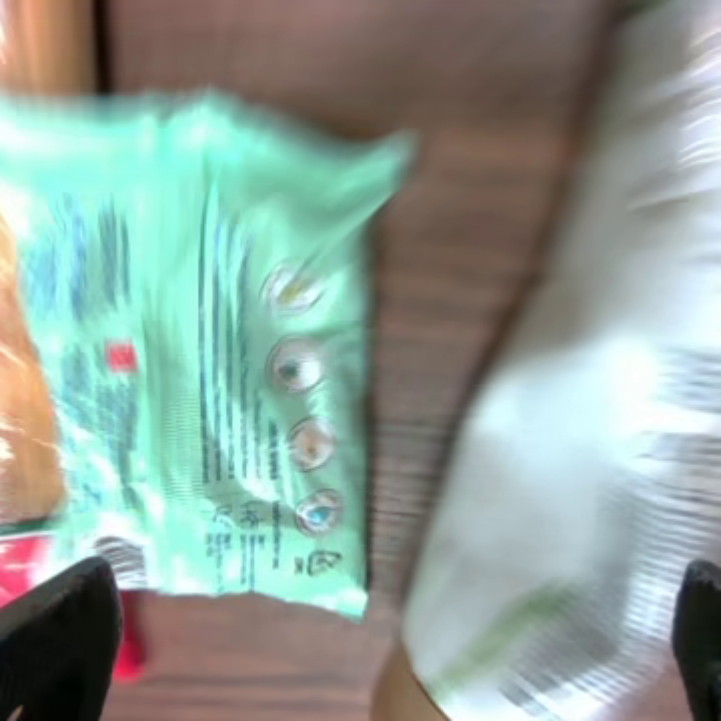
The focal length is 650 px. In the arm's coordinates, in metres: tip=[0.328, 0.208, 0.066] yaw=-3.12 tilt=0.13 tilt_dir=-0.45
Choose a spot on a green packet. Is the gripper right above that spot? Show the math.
Green packet: at (189, 211)
Going straight down, the gripper lands at: (431, 391)
Error right in the picture ≈ -0.044 m
Error up in the picture ≈ 0.049 m
Picture right, in the arm's axes = (cos(yaw), sin(yaw)) = (cos(-3.12), sin(-3.12)) = (-1.000, -0.022)
Picture up, in the arm's axes = (-sin(yaw), cos(yaw)) = (0.022, -1.000)
Move = error right · picture right + error up · picture up = -0.044 · (-1.000, -0.022) + 0.049 · (0.022, -1.000) = (0.045, -0.048) m
Target = tip + move = (0.328, 0.208) + (0.045, -0.048) = (0.373, 0.160) m
Length of the move = √(0.045² + (-0.048)²) = 0.066 m
Lined up (within 0.02 m)? 0.066 ≥ 0.02, so no
